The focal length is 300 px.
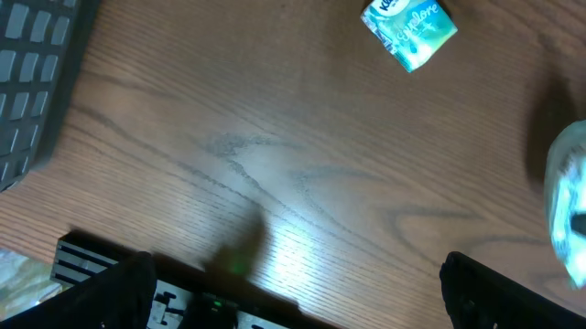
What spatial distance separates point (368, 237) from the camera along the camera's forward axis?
0.352m

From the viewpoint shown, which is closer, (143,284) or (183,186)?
(143,284)

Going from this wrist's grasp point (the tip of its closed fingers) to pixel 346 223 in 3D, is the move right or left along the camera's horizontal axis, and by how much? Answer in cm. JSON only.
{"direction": "right", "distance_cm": 6.2}

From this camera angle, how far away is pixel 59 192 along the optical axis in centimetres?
36.2

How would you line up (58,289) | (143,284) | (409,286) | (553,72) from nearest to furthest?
(143,284) → (553,72) → (409,286) → (58,289)

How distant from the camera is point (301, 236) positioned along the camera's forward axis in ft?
1.169

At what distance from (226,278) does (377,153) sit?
0.788ft

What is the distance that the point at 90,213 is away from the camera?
1.201ft

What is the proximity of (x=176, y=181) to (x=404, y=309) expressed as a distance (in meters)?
0.321

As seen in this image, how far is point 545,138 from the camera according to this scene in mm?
317

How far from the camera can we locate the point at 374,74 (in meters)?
0.313

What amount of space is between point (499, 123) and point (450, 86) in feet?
0.222

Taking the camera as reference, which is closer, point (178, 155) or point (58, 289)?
point (178, 155)

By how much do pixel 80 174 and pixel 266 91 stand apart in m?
0.248

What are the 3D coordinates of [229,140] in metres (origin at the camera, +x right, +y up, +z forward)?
(-0.074, 0.028, 0.336)

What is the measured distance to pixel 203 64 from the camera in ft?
1.050

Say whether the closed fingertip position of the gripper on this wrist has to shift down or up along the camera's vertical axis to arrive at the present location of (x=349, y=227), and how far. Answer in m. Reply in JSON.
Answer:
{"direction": "down", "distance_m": 0.040}

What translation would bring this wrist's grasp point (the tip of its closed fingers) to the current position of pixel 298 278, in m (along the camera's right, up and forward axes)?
(0.006, -0.107, 0.273)

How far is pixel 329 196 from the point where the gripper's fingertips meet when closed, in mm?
252

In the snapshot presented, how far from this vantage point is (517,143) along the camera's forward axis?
32.0 cm

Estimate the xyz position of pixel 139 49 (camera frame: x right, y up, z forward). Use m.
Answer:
(-0.168, 0.125, 0.321)

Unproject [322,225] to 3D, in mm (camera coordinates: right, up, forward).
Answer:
(33, -71, 352)

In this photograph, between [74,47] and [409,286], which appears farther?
[409,286]

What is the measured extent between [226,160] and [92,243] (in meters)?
0.207

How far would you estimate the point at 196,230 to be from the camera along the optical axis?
363mm

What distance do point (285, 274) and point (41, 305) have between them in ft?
1.066

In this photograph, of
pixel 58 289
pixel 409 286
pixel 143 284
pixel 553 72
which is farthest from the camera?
pixel 58 289
